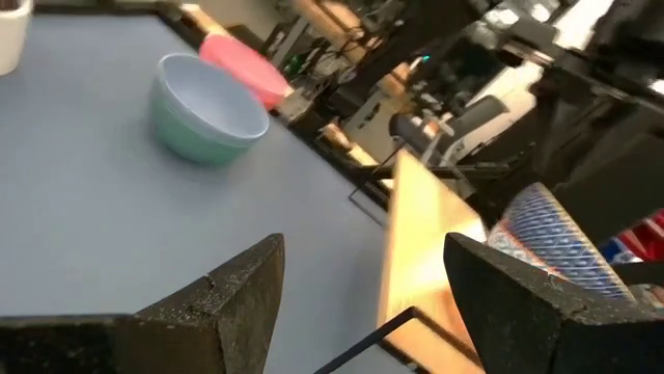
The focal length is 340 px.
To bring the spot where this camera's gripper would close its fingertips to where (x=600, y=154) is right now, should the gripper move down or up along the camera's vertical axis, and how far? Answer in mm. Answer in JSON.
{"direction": "up", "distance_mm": 50}

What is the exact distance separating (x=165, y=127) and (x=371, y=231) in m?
0.40

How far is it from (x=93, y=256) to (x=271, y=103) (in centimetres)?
36.7

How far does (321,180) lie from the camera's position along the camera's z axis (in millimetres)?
652

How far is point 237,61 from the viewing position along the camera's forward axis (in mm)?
549

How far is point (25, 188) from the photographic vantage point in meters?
0.29

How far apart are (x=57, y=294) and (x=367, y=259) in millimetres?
426

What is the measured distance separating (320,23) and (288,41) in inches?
9.73

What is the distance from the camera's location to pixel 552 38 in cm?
27.6

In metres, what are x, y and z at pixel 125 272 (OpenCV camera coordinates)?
(-0.190, 0.074, 0.301)

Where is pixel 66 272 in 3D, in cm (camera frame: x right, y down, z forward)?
(-21.8, 6.7, 27.0)

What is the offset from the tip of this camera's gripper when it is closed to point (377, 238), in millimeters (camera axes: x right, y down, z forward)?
(71, 74, 540)

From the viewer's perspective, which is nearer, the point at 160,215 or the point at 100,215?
the point at 100,215

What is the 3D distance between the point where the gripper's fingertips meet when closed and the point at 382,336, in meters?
0.18

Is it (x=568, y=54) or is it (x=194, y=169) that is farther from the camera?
(x=194, y=169)

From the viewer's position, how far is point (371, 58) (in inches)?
23.17

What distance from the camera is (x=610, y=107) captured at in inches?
11.14

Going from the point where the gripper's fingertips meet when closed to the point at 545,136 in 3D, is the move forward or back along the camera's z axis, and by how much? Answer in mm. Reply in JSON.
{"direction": "forward", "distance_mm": 188}

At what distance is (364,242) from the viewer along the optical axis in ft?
2.00

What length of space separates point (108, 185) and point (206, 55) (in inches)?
10.59

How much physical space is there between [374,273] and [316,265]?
128mm

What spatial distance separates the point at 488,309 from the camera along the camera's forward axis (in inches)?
3.25

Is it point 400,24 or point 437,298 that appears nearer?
point 437,298

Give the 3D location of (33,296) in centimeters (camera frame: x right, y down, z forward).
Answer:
(-22.5, 7.9, 24.8)

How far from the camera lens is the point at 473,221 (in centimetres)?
56.5

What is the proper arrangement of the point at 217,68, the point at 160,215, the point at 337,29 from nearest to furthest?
the point at 160,215 < the point at 217,68 < the point at 337,29

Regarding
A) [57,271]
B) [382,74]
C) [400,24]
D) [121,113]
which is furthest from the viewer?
[382,74]
